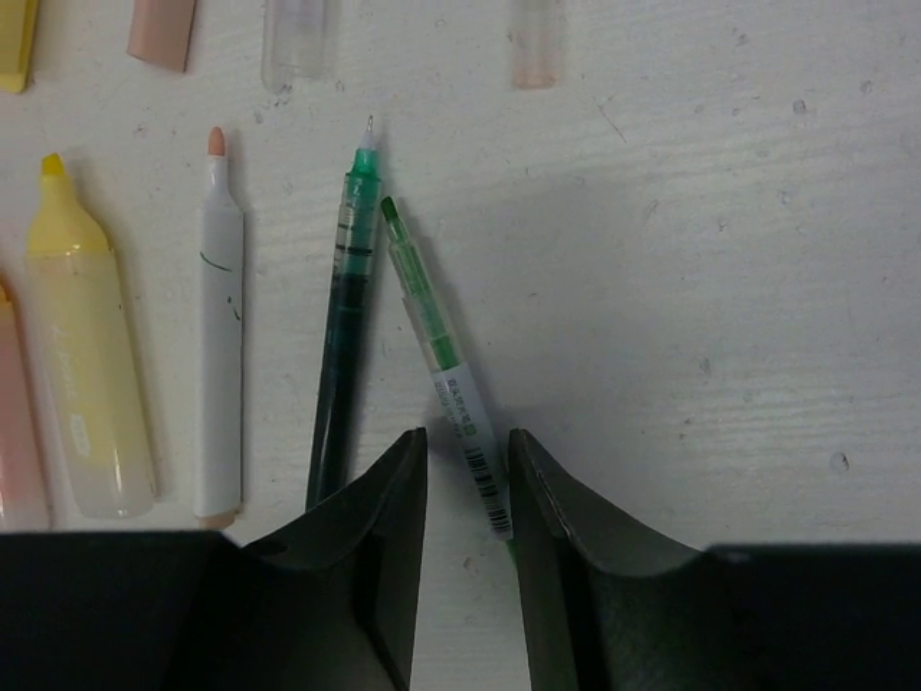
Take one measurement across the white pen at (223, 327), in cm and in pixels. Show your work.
Physical span ≈ 1.1 cm
Endpoints: (199, 327), (242, 328)
Span in pixels = √((242 - 199)² + (328 - 327)²) = 43 px
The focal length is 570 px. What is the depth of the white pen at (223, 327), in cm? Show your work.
Distance = focal length × physical span / span in pixels = 570 × 1.1 / 43 = 14.6 cm
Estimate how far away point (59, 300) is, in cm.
15.1
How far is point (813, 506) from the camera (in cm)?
14.2
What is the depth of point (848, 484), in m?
0.140
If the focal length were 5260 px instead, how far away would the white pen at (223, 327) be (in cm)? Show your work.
Distance = focal length × physical span / span in pixels = 5260 × 1.1 / 43 = 134.6 cm
